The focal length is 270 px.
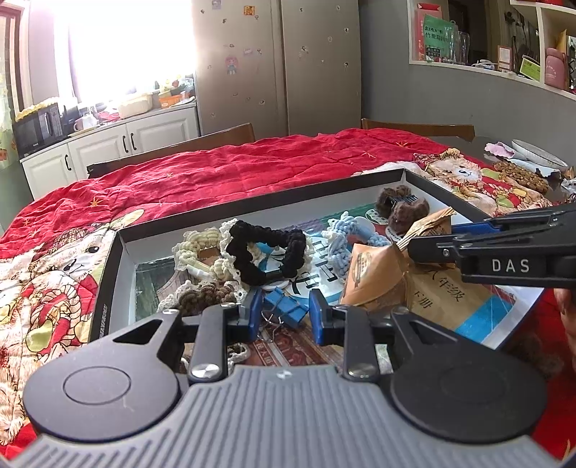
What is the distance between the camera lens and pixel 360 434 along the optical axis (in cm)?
3.9

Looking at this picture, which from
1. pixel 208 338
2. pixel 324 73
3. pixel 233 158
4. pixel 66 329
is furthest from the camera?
pixel 324 73

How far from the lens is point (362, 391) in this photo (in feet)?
0.17

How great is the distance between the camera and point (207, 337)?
0.254 feet

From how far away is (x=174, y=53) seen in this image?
1.55 meters

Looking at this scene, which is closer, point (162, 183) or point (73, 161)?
point (162, 183)

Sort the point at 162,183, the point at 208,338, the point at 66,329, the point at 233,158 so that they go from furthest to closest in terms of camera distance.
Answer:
the point at 233,158 → the point at 162,183 → the point at 66,329 → the point at 208,338

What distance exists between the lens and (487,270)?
107 mm

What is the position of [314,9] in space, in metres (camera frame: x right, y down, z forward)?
(0.153, -1.140, 1.041)

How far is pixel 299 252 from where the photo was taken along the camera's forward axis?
190 millimetres

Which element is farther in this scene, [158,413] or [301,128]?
[301,128]

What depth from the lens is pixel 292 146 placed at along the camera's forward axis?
49.0cm

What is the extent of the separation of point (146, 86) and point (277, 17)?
3.673 ft

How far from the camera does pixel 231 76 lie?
3.683 ft

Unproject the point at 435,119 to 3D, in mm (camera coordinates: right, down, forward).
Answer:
(685, -500, 1017)

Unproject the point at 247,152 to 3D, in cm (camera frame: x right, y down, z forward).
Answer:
(-7.0, -14.1, 47.8)

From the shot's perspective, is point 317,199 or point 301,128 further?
point 301,128

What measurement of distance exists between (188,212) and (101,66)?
84.81 inches

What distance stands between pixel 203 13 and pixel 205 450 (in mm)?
1411

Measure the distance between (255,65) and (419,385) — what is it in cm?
137.7

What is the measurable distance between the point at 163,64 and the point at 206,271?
6.728 feet

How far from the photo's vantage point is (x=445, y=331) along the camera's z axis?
0.07 metres

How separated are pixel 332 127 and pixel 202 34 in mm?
867
